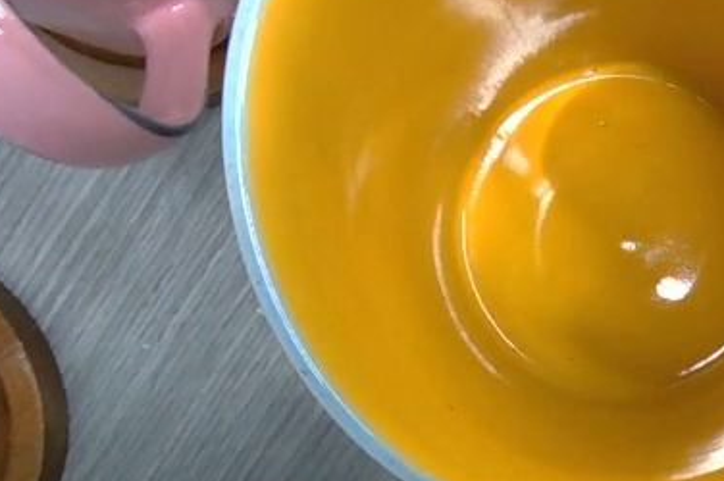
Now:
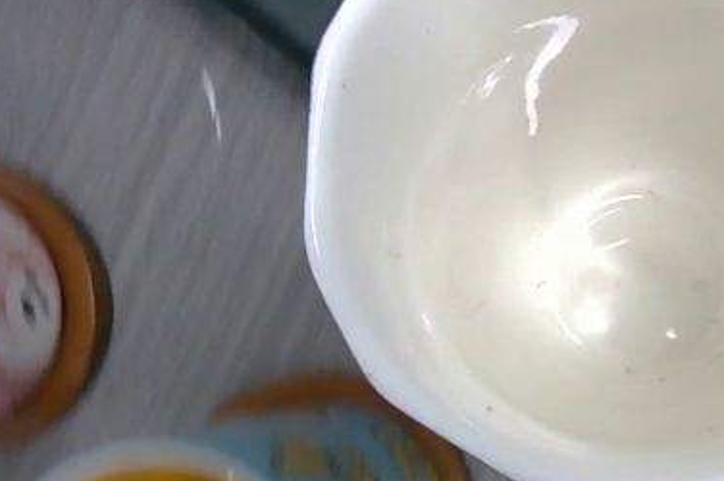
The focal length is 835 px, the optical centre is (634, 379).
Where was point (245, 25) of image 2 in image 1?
out of view
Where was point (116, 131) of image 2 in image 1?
out of view
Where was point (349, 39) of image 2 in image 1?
moved
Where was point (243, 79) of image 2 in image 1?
out of view
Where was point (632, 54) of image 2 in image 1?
out of view
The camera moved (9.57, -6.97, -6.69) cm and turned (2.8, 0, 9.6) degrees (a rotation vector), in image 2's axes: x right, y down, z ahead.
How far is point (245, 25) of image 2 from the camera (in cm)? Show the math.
In image 1: out of view, so can't triangulate
Depth ~ 29.7 cm
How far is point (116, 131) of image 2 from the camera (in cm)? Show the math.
In image 1: out of view, so can't triangulate
Depth ~ 30.0 cm
